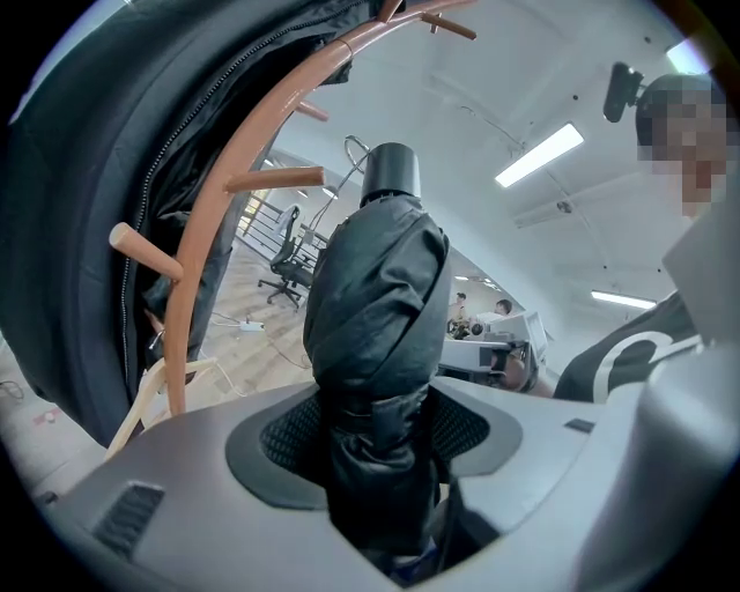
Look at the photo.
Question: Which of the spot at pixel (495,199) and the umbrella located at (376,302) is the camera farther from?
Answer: The spot at pixel (495,199).

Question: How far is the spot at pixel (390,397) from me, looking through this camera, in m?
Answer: 0.085 m.

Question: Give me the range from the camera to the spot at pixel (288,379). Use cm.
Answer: 119.9 cm.

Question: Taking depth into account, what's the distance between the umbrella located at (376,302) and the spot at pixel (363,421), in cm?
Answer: 6.8 cm.

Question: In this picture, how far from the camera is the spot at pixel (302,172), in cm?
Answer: 12.8 cm.

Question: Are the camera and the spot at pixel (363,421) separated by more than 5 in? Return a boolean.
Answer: False

